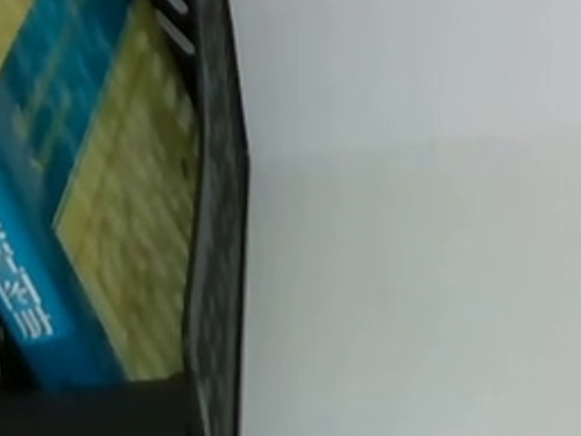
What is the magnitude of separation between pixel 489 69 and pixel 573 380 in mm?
169

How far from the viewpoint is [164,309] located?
0.461 meters

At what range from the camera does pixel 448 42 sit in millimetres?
595

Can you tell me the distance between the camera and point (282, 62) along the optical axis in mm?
601

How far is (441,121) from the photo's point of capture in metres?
0.610

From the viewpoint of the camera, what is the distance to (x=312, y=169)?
0.598 metres

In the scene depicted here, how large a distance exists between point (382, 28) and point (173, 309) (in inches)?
7.19

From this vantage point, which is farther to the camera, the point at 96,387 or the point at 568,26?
the point at 568,26

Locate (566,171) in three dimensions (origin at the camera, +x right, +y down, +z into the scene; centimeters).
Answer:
(11.3, -1.8, 57.8)

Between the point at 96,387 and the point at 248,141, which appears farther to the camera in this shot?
the point at 248,141

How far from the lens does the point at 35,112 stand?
0.390 meters

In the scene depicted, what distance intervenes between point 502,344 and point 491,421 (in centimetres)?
3.9

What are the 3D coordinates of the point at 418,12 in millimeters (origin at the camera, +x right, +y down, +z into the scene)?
(53, -85, 588)

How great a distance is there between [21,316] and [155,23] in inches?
8.09

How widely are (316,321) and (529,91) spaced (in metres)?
0.155

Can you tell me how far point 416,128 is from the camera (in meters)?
0.610

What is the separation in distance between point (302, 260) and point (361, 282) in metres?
0.028

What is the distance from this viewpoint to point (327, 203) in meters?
0.576

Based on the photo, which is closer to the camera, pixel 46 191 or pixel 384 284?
pixel 46 191

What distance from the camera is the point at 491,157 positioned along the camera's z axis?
23.29 inches

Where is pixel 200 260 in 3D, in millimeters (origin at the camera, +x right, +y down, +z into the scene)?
(-27, 12, 408)
